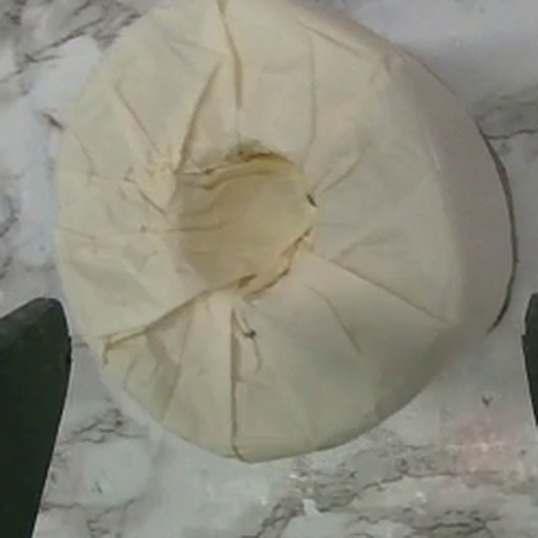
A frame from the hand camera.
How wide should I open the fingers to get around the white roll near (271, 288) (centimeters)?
11.4 cm
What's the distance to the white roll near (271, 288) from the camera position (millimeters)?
207 mm
